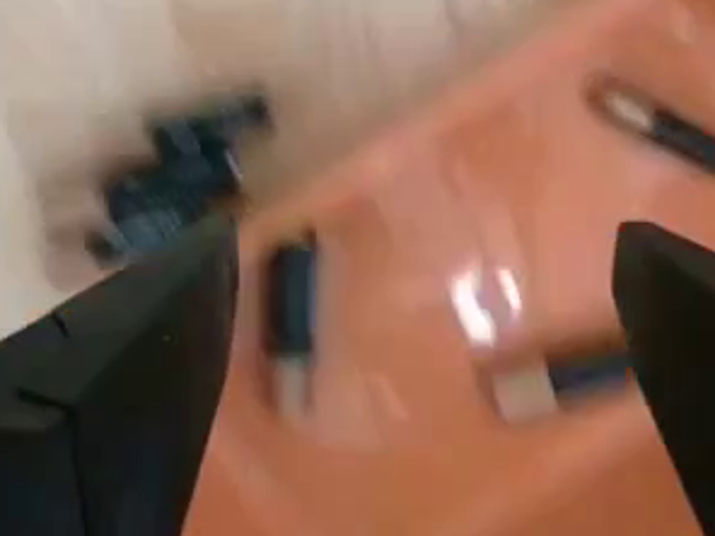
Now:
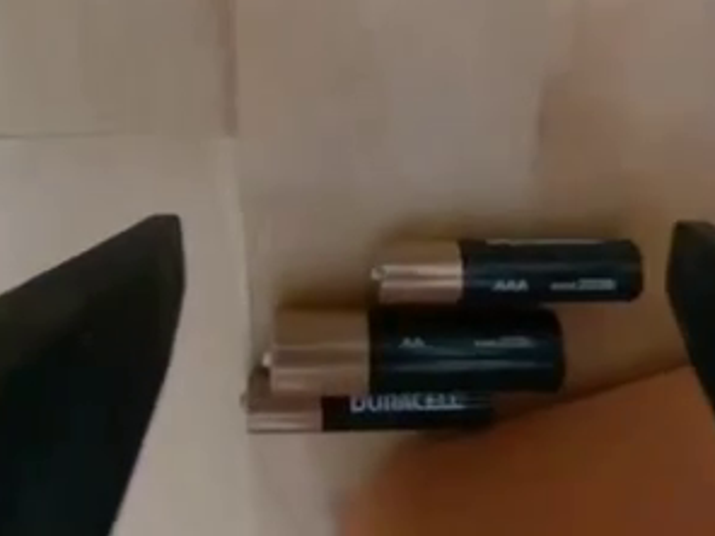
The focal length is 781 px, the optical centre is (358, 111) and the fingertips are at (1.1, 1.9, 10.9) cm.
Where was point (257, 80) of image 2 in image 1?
out of view
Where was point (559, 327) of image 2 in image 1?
[229, 156]
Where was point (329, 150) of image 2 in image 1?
[52, 79]
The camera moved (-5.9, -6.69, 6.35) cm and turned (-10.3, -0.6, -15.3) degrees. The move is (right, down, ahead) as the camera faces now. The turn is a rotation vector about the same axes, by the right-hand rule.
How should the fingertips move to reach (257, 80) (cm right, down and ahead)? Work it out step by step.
In image 1: out of view, so can't triangulate
Estimated depth ≈ 11.7 cm
Right of the camera = (x - centre x) · depth / focal length = (257 - 358) · 11.7 / 781 = -1.5 cm
Down from the camera = (y - centre y) · depth / focal length = (80 - 111) · 11.7 / 781 = -0.5 cm
Offset = (right, down, depth) - fingertips = (-1.5, -0.5, 11.7) - (1.1, 1.9, 10.9) = (-2.6, -2.4, 0.8) cm
Is that point where the fingertips would close? no
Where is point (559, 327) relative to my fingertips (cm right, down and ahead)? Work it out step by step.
In image 1: (229, 156)
Lens distortion: small
Without the rotation = (229, 156) rotated by (10.3, 0.6, 15.3) degrees = (248, -18)
Parallax in y = -18 - 327 = -345 px
Pixels from centre = -18 - 111 = -129 px
Depth = (focal length · move down - pixels from centre · move ahead) / parallax = (781 · (-6.69) - (-129) · 6.35) / (-345) = (-5224.89 - (-819.15)) / (-345) = -4405.74 / (-345) = 12.8 cm
Right of the camera = (x - centre x) · depth / focal length = (559 - 358) · 12.8 / 781 = 3.3 cm
Down from the camera = (y - centre y) · depth / focal length = (327 - 111) · 12.8 / 781 = 3.5 cm
Offset = (right, down, depth) - fingertips = (3.3, 3.5, 12.8) - (1.1, 1.9, 10.9) = (2.2, 1.6, 1.9) cm
Is that point where the fingertips would close? no
